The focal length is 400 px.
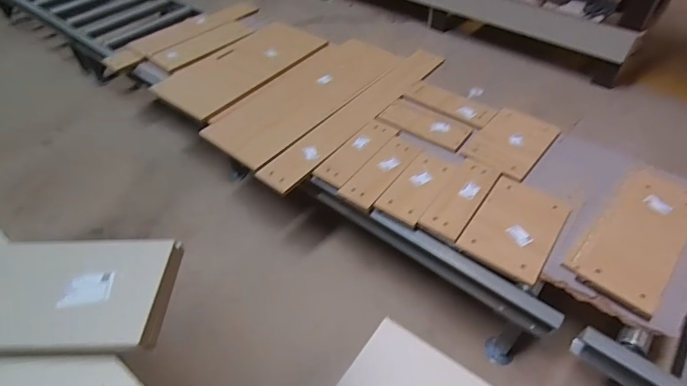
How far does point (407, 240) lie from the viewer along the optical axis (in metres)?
1.120

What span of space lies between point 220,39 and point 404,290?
4.658 feet

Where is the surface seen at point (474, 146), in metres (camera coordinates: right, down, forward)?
(0.426, -0.152, 1.283)

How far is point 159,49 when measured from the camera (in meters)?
1.848

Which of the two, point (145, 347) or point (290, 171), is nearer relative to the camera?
point (145, 347)

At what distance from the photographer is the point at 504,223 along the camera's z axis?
1.053 meters

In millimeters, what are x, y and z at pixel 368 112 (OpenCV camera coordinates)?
(88, -285, 1405)

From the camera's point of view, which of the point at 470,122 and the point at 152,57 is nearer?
the point at 470,122

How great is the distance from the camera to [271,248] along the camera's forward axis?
152.1cm

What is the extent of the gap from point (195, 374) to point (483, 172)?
1145 mm

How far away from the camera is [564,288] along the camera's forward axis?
0.952 meters

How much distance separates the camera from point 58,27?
223.2 cm

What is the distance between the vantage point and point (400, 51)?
7.819ft

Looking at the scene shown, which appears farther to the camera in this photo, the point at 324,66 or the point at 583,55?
the point at 583,55

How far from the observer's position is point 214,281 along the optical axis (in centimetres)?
148.6

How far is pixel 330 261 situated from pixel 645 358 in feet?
3.167

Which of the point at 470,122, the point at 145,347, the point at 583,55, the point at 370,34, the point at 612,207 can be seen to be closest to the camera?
the point at 145,347

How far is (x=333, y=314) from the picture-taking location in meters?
1.418

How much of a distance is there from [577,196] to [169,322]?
1.362m

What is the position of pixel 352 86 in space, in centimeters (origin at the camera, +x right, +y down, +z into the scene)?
(3.8, -44.0, 163.5)

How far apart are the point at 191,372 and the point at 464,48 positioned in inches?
78.03

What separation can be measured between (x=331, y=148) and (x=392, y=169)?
217mm

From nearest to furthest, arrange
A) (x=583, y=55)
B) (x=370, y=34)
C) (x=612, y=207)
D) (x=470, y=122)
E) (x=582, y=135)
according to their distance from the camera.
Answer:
(x=612, y=207) < (x=470, y=122) < (x=582, y=135) < (x=583, y=55) < (x=370, y=34)
